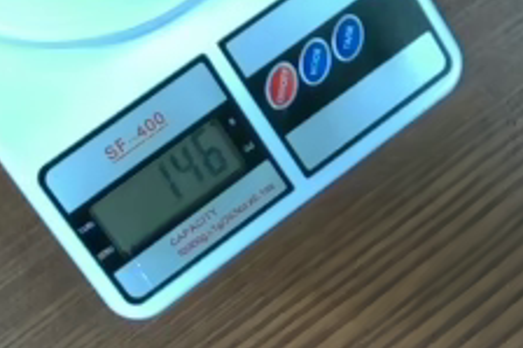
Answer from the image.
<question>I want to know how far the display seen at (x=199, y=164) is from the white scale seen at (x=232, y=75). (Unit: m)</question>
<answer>I'd say 0.031m.</answer>
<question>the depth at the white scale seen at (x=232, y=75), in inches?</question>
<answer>9.9in.</answer>
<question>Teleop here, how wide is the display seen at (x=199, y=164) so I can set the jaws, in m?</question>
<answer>Just about 0.019m.</answer>
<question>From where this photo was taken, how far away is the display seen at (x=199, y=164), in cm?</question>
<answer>It's 25.3cm away.</answer>
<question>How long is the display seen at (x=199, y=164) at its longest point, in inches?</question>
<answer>2.0in or so.</answer>
